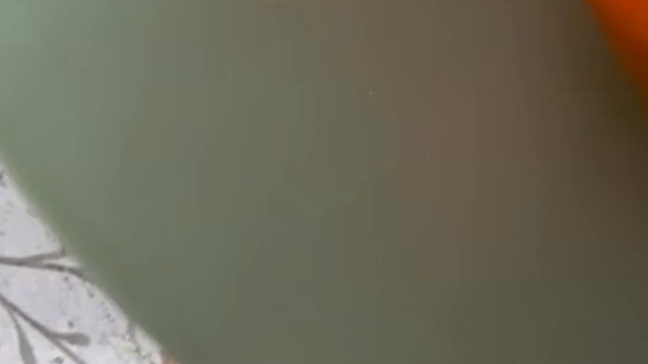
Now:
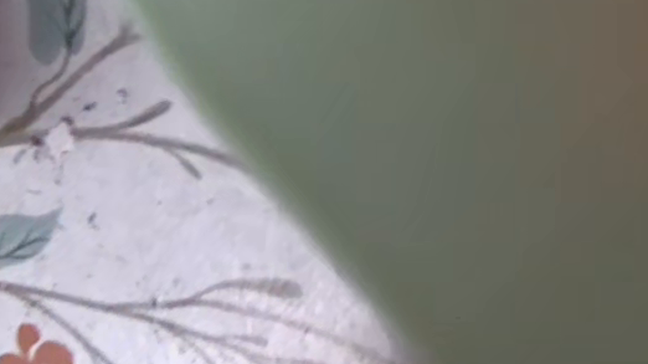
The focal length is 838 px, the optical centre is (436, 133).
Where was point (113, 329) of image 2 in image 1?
[27, 283]
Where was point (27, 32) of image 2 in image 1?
out of view
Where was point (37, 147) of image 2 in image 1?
out of view
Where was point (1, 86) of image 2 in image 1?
out of view
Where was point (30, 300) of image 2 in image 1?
out of view
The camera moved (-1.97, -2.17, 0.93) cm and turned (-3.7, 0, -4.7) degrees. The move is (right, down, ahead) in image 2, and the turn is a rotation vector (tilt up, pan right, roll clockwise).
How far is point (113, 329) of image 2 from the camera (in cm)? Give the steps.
Same point in image 1: (27, 283)
Lens distortion: small, but non-square pixels can throw off triangulation
Depth: about 14.0 cm
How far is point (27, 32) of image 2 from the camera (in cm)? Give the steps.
Same point in image 1: out of view, so can't triangulate
Depth: about 13.3 cm
